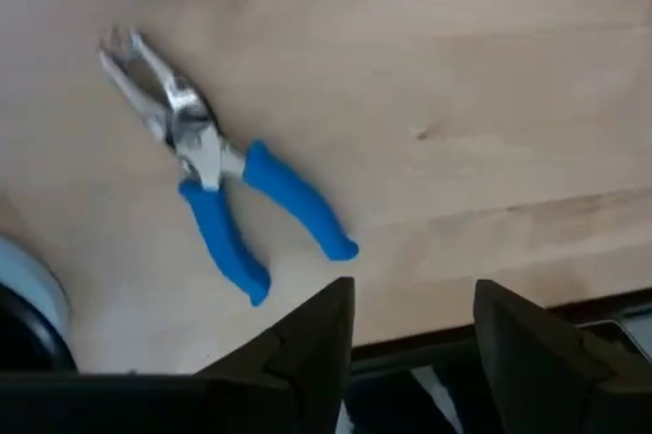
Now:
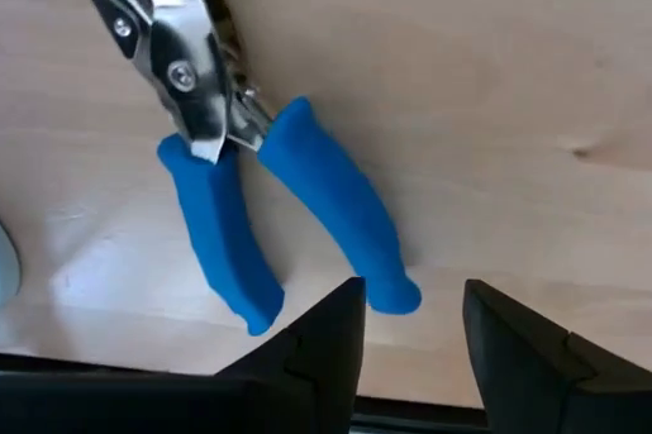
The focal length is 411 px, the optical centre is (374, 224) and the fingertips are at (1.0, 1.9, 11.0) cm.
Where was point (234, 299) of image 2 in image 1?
[241, 279]
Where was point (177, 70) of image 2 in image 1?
[189, 137]
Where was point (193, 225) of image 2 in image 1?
[207, 235]
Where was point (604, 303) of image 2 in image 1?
[468, 225]
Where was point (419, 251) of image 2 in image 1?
[350, 220]
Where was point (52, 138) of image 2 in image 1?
[90, 201]
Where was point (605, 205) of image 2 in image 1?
[446, 162]
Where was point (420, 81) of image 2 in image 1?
[319, 115]
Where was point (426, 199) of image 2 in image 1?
[343, 186]
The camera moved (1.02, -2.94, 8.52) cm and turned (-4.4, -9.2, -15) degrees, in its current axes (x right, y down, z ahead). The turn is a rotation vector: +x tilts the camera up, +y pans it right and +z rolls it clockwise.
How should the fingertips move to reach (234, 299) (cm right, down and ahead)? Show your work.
Same point in image 1: (241, 279)
Lens distortion: small
Without the rotation = (241, 279) rotated by (4.4, 9.2, 15) degrees = (305, 220)
Parallax in y = 220 - 299 = -79 px
Pixels from centre = 220 - 224 = -4 px
Depth = (focal length * move down - pixels from centre * move ahead) / parallax = (411 * (-2.94) - (-4) * 8.52) / (-79) = (-1208.34 - (-34.08)) / (-79) = -1174.26 / (-79) = 14.9 cm
Right of the camera = (x - centre x) * depth / focal length = (234 - 374) * 14.9 / 411 = -5.1 cm
Down from the camera = (y - centre y) * depth / focal length = (299 - 224) * 14.9 / 411 = 2.7 cm
From the fingertips = (right, down, depth) - fingertips = (-5.1, 2.7, 14.9) - (1.0, 1.9, 11.0) = (-6.1, 0.8, 3.9) cm
If I closed now, would that point be between the fingertips? no
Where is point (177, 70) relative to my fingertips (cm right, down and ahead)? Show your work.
Same point in image 1: (189, 137)
Lens distortion: small
Without the rotation = (189, 137) rotated by (4.4, 9.2, 15) degrees = (291, 74)
Parallax in x = 291 - 177 = 114 px
Pixels from centre = 291 - 374 = -83 px
Depth = (focal length * move right - pixels from centre * move ahead) / parallax = (411 * 1.02 - (-83) * 8.52) / 114 = (419.22 - (-707.16)) / 114 = 1126.38 / 114 = 9.9 cm
Right of the camera = (x - centre x) * depth / focal length = (177 - 374) * 9.9 / 411 = -4.7 cm
Down from the camera = (y - centre y) * depth / focal length = (70 - 224) * 9.9 / 411 = -3.7 cm
From the fingertips = (right, down, depth) - fingertips = (-4.7, -3.7, 9.9) - (1.0, 1.9, 11.0) = (-5.7, -5.6, -1.1) cm
If I closed now, would that point be between the fingertips? no
